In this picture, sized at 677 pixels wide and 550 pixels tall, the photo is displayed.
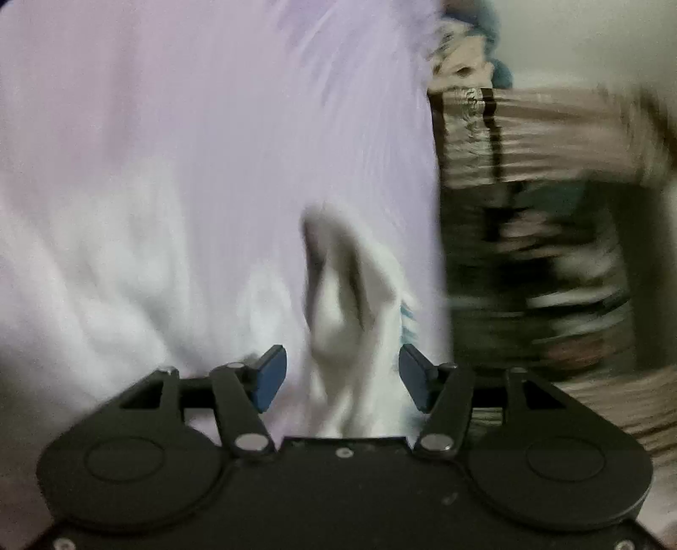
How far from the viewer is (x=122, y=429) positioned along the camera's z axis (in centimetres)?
5.2

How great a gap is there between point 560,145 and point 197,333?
6.486 feet

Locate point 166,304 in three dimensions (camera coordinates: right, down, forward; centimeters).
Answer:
(-6.5, 1.0, 9.9)

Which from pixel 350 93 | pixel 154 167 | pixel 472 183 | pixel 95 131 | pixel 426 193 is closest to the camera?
pixel 95 131

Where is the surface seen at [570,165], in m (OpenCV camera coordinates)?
(1.291, -0.642, 1.427)

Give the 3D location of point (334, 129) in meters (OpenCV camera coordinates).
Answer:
(-0.012, -0.125, 0.250)

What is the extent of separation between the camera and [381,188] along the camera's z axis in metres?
0.386

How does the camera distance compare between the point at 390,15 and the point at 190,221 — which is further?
the point at 390,15

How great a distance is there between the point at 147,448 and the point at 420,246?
0.670m

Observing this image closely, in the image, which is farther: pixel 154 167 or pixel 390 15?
pixel 390 15

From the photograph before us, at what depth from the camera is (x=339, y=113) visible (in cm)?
26.1

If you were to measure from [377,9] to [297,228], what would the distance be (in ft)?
1.723

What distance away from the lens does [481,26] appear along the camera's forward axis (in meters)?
1.462

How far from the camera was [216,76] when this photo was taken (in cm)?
11.5

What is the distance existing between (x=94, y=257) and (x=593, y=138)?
2196 millimetres

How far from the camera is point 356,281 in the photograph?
0.202 metres

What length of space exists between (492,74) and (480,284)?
1830 mm

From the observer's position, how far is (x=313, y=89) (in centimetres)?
21.2

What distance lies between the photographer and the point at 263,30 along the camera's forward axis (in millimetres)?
145

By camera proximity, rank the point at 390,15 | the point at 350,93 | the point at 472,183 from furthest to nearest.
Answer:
1. the point at 472,183
2. the point at 390,15
3. the point at 350,93

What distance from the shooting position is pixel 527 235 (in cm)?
212.5

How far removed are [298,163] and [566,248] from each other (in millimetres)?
2370

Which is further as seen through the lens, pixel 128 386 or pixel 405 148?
pixel 405 148
